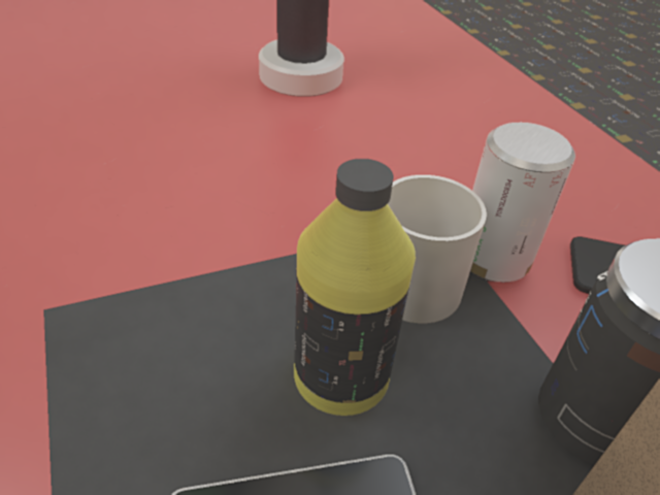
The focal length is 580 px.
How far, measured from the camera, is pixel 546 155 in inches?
16.69

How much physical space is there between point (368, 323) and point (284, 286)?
162mm

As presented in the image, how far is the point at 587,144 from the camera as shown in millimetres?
676

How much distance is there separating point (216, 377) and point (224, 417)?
0.032m

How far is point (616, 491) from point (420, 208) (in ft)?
0.823

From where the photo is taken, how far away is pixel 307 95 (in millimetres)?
719

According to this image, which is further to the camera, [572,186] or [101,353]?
[572,186]

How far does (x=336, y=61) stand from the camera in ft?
2.377

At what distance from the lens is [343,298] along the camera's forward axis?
12.42 inches

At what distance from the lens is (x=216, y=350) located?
1.402 feet

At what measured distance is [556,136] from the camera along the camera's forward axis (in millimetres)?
445

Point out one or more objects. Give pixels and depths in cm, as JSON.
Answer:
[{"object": "bottle", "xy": [351, 293], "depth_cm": 31.2}, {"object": "can", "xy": [518, 196], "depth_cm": 43.2}, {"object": "mug", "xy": [437, 256], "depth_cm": 40.9}]

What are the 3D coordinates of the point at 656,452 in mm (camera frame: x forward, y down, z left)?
(259, 92, -146)

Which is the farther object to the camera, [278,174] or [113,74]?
[113,74]

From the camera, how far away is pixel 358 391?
0.375 metres

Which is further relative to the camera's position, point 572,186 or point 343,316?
point 572,186

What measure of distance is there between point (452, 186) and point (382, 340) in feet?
0.531

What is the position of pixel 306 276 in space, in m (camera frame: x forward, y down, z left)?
(0.324, 0.016, 0.013)
